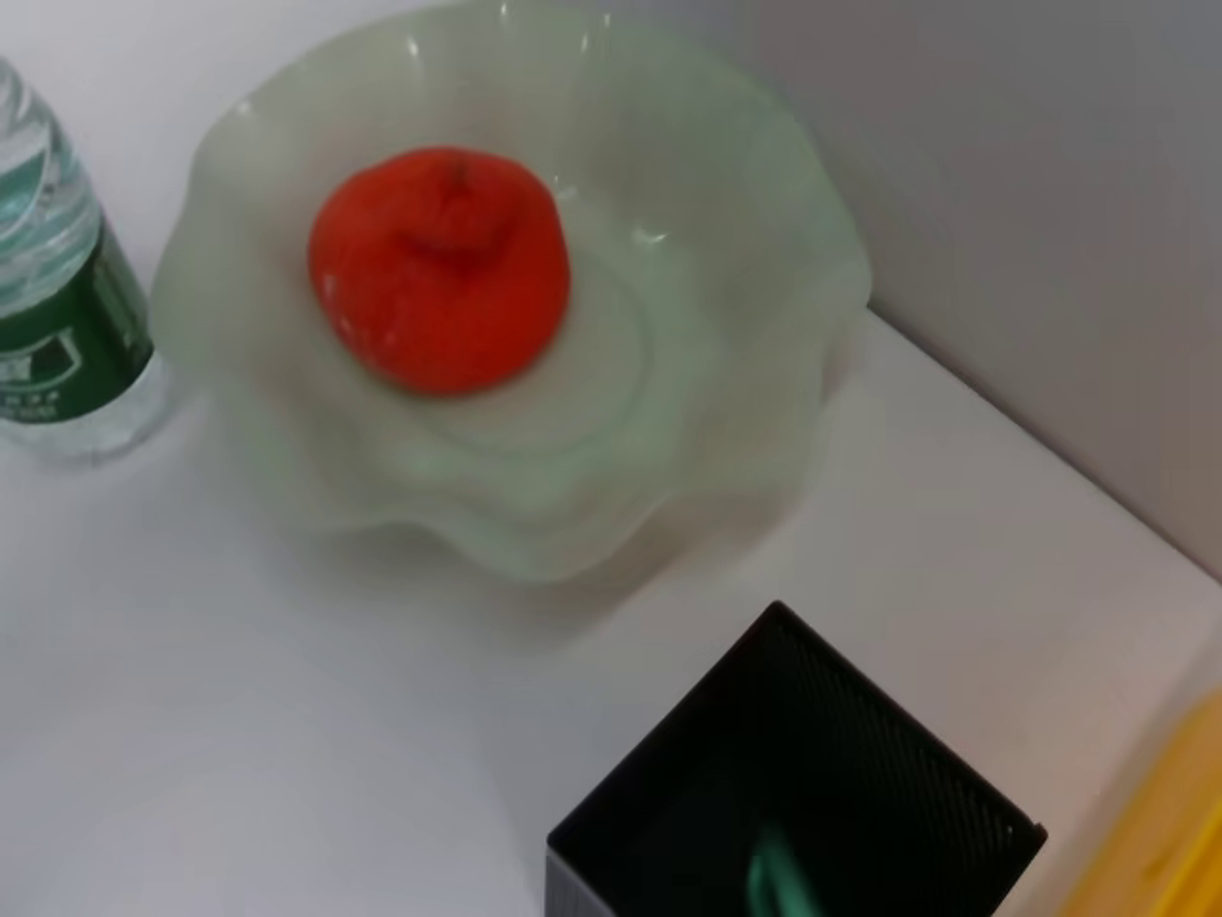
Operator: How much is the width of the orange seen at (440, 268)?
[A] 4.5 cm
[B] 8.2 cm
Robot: [B]
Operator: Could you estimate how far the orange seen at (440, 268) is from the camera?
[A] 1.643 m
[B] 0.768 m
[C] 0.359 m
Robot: [C]
